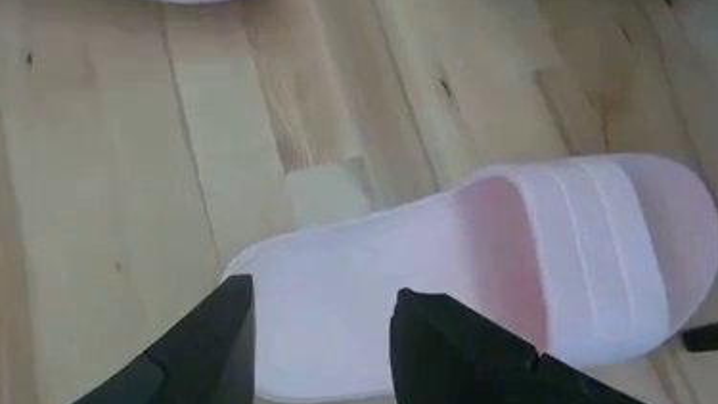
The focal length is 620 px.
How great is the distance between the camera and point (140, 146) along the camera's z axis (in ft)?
1.030

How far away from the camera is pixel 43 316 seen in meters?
0.280

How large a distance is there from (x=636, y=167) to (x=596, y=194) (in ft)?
0.188

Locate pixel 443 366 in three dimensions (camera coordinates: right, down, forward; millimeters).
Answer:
(10, 21, 82)

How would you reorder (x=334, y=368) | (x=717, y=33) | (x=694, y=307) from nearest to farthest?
(x=334, y=368) → (x=694, y=307) → (x=717, y=33)

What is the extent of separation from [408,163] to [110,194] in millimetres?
159

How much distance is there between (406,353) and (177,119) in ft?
0.846

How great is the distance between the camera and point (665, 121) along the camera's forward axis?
38.0 centimetres

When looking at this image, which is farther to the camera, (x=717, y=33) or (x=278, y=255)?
(x=717, y=33)

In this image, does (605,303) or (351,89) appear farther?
(351,89)

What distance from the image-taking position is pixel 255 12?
1.149ft

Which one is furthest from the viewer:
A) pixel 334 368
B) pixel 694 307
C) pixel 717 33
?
pixel 717 33

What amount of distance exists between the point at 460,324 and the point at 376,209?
0.243 m

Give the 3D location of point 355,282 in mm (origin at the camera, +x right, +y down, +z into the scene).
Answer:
(-3, 38, 294)

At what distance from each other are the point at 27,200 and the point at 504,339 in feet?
0.927

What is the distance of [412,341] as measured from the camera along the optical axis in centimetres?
9.3

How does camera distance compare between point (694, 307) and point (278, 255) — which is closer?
point (278, 255)

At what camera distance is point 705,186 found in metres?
0.372

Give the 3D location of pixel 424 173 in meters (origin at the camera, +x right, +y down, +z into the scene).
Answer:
(0.033, -0.016, 0.341)

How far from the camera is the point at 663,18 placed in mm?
400

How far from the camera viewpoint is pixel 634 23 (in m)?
0.395

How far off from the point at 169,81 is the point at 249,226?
93 millimetres

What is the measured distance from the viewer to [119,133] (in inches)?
12.35
